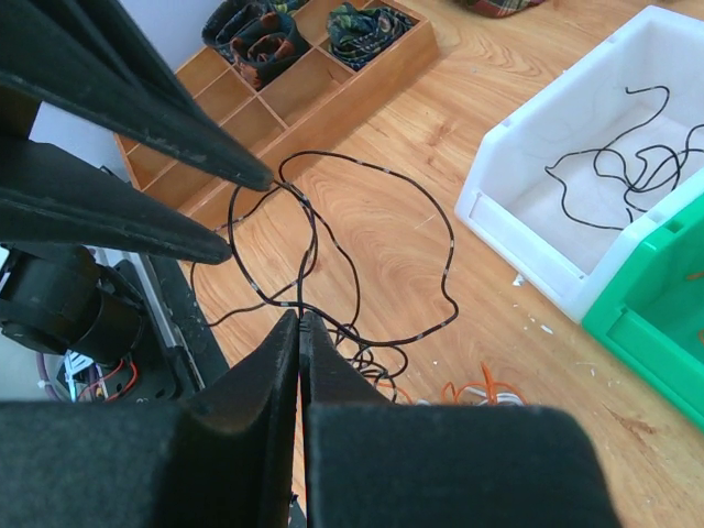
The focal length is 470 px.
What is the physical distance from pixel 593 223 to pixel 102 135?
24.07 inches

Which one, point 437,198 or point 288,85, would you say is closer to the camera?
point 437,198

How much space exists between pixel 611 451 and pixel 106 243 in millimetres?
294

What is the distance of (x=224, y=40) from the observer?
1.930ft

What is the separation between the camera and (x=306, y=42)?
520 millimetres

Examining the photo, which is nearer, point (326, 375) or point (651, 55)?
point (326, 375)

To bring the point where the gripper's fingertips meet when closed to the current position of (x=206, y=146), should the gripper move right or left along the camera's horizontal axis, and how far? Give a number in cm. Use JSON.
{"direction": "left", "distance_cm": 2.2}

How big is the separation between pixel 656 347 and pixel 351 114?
1.105 feet

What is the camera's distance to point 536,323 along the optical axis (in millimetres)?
334

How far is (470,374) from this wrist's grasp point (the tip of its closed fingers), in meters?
0.22

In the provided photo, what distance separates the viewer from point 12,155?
119mm

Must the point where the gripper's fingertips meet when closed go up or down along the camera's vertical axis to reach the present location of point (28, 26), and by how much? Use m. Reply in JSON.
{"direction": "up", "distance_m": 0.066}

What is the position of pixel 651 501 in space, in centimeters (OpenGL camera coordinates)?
(16.3, -12.9, -26.6)

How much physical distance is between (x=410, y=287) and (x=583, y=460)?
13.84 inches

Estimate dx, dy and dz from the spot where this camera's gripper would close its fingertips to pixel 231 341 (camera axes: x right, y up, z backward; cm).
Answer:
(-9.5, -5.2, -27.7)

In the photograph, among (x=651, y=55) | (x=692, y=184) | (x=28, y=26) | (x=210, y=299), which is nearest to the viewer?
(x=28, y=26)

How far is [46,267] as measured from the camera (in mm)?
361

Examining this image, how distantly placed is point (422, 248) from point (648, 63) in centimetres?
20.6

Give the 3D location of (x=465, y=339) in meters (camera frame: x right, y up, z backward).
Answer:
(0.082, -0.054, -0.347)

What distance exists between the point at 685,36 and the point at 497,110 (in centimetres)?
14.8

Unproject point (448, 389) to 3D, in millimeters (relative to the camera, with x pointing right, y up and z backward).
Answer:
(67, -88, -334)

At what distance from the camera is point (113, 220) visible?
0.386ft

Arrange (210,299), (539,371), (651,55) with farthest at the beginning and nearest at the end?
(210,299) → (651,55) → (539,371)

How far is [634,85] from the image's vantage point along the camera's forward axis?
0.36 metres

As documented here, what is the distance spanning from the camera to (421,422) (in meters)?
0.03

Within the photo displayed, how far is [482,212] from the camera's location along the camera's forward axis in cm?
34.5

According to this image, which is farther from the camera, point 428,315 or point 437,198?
point 437,198
